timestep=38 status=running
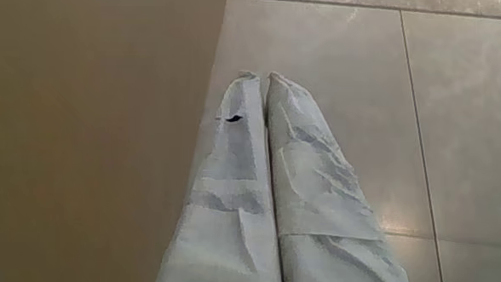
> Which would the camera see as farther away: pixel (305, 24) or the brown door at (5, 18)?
Pixel (305, 24)
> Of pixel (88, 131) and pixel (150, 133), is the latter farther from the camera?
Yep
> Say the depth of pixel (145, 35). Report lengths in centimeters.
50.9 cm
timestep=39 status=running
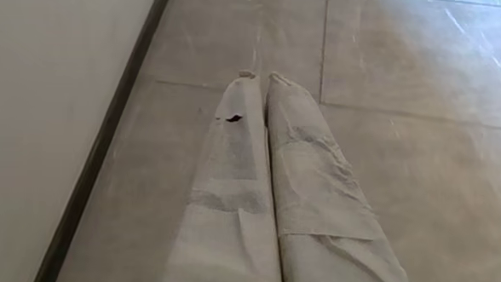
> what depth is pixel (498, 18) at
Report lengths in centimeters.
128.9 cm
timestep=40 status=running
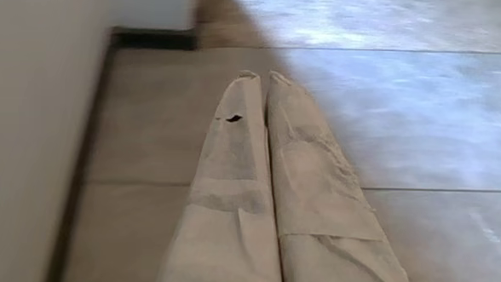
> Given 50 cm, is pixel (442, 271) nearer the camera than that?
Nope
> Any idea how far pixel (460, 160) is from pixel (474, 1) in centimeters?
53.0 cm
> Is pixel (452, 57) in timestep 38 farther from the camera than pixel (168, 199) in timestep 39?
Yep
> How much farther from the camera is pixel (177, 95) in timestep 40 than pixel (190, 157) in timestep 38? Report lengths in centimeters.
15.8 cm
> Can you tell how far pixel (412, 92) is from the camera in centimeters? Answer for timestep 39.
110.2 cm
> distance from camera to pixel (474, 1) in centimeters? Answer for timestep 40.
134.4 cm
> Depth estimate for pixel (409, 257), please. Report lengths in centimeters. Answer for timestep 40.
86.5 cm
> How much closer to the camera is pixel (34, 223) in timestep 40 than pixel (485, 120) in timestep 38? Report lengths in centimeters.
37.1 cm
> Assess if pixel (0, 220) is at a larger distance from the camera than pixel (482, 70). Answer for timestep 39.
Nope
